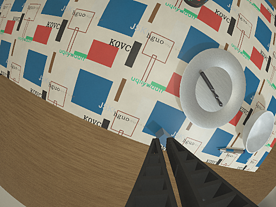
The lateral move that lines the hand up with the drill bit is 14.1 cm to the right.
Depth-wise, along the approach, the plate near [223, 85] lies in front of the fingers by 16.9 cm.
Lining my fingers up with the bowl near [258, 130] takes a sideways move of 37.9 cm to the right.
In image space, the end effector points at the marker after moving down.
